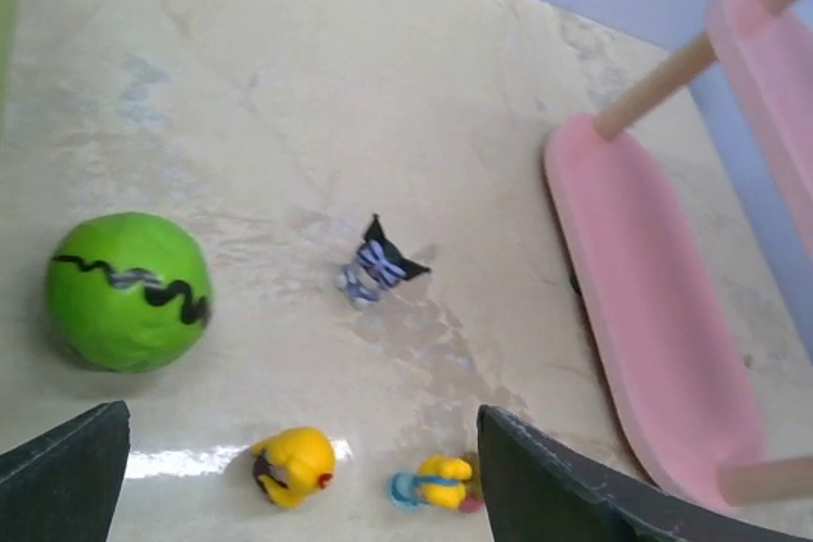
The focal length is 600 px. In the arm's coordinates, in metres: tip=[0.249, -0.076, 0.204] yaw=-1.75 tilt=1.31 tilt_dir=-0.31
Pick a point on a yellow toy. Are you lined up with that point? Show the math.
Yellow toy: pixel (294, 464)
Spot straight below the gripper: (147, 509)
Offset right in the image ≈ 0.061 m
Offset up in the image ≈ 0.019 m
Image right, in the arm's axes = (cos(yaw), sin(yaw)) = (cos(-1.75), sin(-1.75)) = (-0.178, -0.984)
Image up, in the arm's axes = (-sin(yaw), cos(yaw)) = (0.984, -0.178)
Move = offset right × image right + offset up × image up = 0.061 × (-0.178, -0.984) + 0.019 × (0.984, -0.178) = (0.008, -0.063) m
New position = tip + move = (0.249, -0.076) + (0.008, -0.063) = (0.257, -0.139) m
Length of the move = √(0.008² + (-0.063)²) = 0.064 m
Lined up (within 0.02 m)? 0.064 ≥ 0.02, so no
